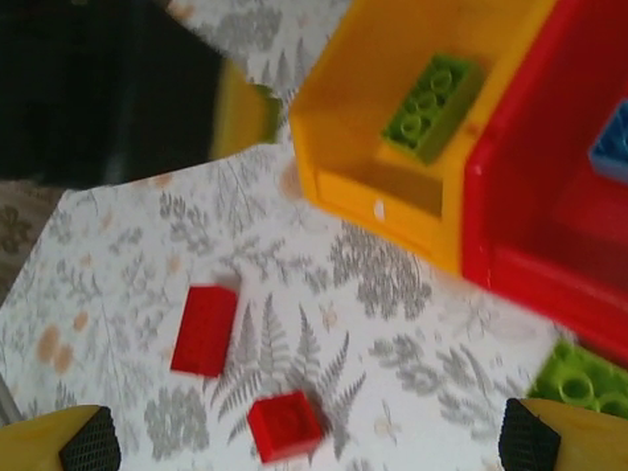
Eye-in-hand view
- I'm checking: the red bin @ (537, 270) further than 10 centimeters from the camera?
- Yes
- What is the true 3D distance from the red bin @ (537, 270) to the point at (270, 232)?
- 21.0 centimeters
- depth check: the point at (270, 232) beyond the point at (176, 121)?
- Yes
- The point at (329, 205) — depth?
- 31.8 centimeters
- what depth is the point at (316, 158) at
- 31.6 centimeters
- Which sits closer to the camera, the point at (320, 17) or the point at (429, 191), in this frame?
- The point at (429, 191)
